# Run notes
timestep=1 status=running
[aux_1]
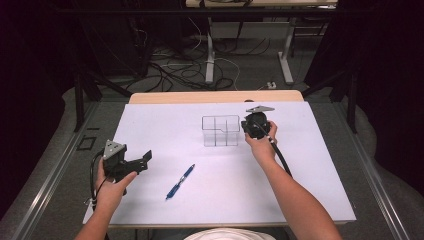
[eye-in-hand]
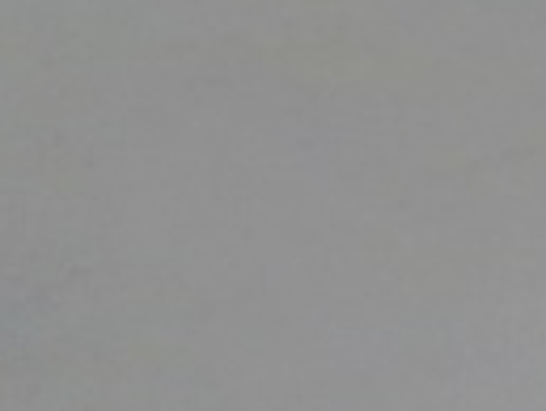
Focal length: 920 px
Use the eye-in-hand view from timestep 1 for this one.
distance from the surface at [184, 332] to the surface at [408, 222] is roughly 76 mm
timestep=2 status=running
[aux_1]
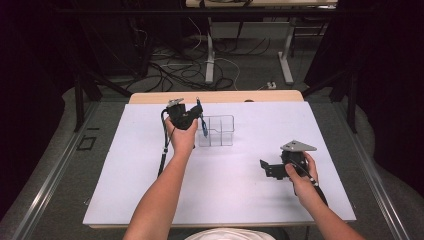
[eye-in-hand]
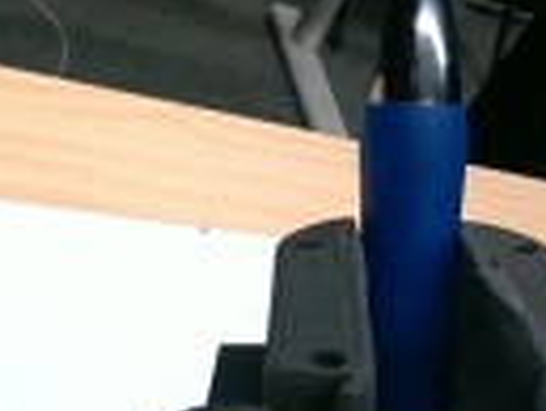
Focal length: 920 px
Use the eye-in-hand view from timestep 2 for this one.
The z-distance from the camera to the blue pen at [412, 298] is 101 mm.
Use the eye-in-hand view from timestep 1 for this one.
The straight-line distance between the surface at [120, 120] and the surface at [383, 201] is 87 mm.
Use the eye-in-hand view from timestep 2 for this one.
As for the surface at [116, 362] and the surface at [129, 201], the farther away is the surface at [129, 201].
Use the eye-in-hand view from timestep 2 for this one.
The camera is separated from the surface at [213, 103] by 1564 mm.
